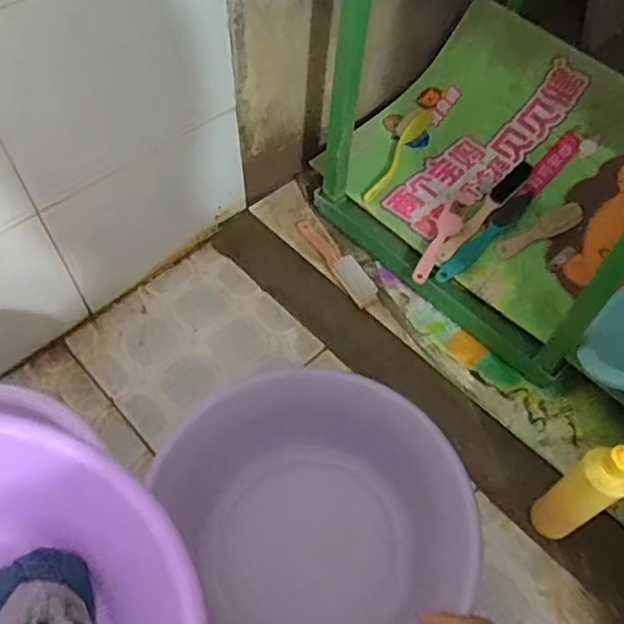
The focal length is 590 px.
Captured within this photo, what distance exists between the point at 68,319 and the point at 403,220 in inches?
21.57

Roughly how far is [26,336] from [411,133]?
71.4cm

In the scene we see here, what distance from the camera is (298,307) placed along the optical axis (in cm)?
94.8

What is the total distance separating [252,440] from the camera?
737 mm

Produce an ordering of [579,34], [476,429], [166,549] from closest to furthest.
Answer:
[166,549] < [476,429] < [579,34]

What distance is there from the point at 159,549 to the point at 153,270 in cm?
58.8

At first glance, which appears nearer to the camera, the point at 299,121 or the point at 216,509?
the point at 216,509

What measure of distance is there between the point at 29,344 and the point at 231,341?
0.294 metres

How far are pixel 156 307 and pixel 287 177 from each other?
340 millimetres

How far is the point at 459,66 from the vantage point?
1068 millimetres

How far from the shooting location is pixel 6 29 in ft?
1.947

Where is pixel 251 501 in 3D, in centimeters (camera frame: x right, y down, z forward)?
(-7.6, 23.8, 73.7)

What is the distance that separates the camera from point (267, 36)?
84.1 cm

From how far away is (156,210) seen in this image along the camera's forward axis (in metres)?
0.901

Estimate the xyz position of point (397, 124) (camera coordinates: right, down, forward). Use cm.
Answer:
(15.4, -33.7, 105.5)

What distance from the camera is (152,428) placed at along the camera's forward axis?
842 millimetres

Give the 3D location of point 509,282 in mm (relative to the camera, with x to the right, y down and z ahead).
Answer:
(303, -44, 899)

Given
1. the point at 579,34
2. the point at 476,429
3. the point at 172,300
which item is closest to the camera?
the point at 476,429

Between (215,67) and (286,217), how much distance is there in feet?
0.959

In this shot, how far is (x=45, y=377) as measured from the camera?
0.877 meters

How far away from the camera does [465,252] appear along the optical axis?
927mm

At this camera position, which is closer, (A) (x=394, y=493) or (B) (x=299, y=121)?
(A) (x=394, y=493)

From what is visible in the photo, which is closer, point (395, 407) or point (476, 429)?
point (395, 407)
